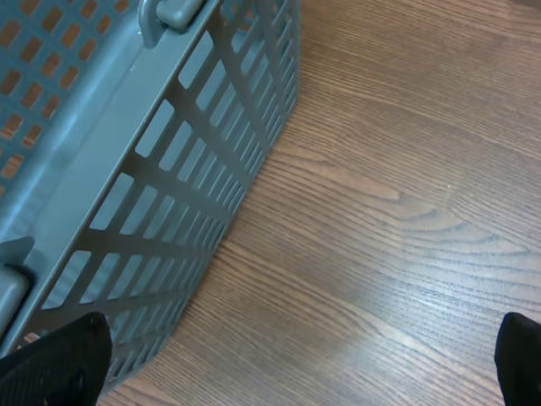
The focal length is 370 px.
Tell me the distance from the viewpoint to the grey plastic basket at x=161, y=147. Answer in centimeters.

17.8 centimeters

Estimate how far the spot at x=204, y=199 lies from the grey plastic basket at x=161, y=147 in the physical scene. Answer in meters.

0.087 meters

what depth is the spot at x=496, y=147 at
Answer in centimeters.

36.0 centimeters

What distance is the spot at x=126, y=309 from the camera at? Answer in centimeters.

22.3 centimeters

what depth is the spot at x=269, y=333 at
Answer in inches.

14.3 inches

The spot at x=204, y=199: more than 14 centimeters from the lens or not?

yes

